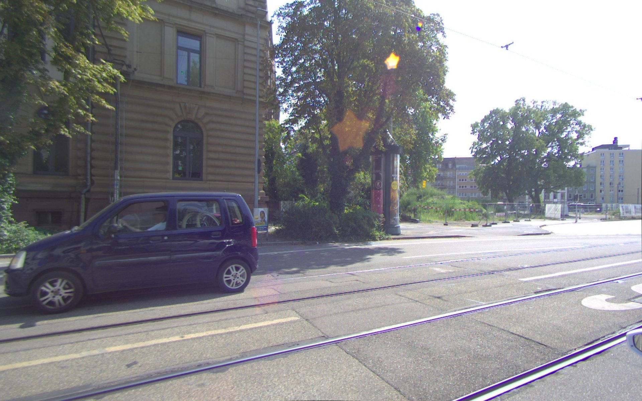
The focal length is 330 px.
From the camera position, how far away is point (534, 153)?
63050 millimetres

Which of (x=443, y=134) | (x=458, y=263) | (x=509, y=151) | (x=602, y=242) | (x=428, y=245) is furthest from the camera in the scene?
(x=509, y=151)

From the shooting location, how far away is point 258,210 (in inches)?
229

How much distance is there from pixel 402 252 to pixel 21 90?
1164cm

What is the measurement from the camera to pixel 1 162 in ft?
31.3

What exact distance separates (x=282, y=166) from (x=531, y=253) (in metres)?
16.6

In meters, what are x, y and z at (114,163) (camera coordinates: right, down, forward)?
(-9.52, -1.73, 15.02)

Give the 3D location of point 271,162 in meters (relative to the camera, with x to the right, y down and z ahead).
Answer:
(-3.67, -2.74, 23.23)

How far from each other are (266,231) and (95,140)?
44.7 ft

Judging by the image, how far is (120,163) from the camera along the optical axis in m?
15.4

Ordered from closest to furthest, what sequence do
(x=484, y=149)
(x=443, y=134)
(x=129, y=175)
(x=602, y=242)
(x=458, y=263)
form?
1. (x=458, y=263)
2. (x=602, y=242)
3. (x=129, y=175)
4. (x=443, y=134)
5. (x=484, y=149)

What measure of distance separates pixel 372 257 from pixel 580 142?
71.1 meters

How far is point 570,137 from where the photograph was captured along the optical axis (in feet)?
201

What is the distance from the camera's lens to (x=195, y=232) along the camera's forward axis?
524 cm

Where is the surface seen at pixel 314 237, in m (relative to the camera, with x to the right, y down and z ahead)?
(-0.37, 1.37, 13.50)

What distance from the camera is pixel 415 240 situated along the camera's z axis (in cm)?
1334

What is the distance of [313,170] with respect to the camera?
2529 cm

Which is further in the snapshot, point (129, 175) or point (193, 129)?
point (193, 129)

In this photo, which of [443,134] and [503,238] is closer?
[503,238]

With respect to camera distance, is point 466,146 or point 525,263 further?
point 466,146

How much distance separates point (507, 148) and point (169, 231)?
213 feet

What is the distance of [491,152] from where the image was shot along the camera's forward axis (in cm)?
6051

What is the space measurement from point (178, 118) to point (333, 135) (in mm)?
8437
